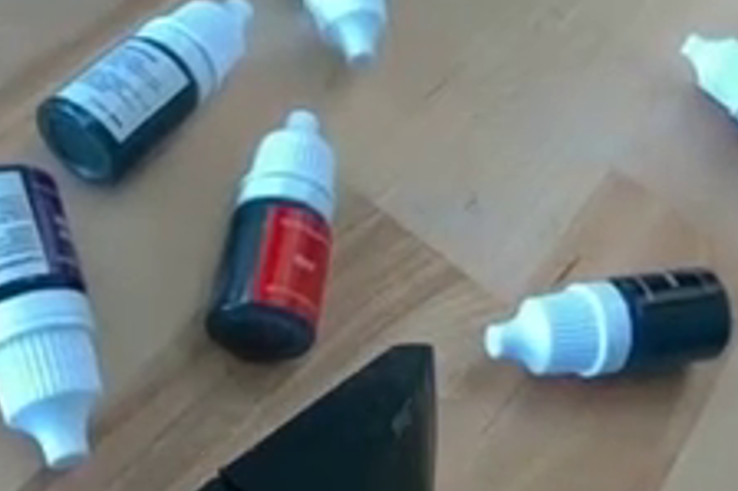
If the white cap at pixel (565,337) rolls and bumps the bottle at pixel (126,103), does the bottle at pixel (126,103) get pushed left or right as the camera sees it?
Left

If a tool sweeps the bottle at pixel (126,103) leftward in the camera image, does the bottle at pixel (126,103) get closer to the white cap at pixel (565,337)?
No

